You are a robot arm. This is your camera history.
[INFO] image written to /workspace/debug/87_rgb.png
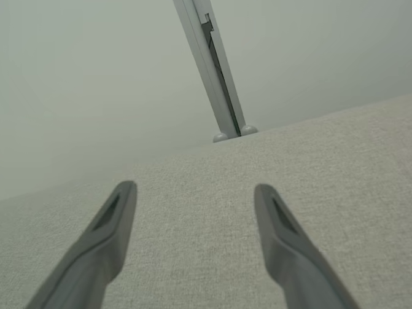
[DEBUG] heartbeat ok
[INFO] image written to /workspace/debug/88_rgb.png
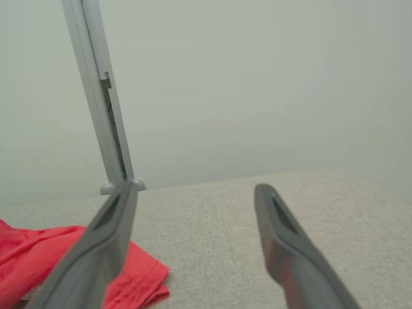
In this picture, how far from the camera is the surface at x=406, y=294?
Somewhere near 23.3 cm.
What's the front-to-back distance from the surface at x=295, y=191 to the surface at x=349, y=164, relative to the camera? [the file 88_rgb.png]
35.3 cm, approximately.
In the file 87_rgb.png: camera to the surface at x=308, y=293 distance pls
Looks like 6.6 cm.
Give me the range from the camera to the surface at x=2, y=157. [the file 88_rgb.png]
It's about 68.5 cm away.
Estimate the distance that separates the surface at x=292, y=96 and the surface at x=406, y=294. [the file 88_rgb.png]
The distance is about 50.7 cm.
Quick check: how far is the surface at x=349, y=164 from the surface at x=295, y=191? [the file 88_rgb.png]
Roughly 42.6 cm.
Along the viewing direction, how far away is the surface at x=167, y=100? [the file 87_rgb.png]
Maybe 71.6 cm.
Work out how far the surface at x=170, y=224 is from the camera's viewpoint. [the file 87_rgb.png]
Its depth is about 29.2 cm.
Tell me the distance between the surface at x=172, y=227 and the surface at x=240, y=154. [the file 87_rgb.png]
Just about 13.9 cm.
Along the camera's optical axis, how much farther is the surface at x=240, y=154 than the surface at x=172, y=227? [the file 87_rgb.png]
Roughly 9.3 cm farther from the camera.
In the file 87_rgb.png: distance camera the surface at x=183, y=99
It's 71.0 cm away.
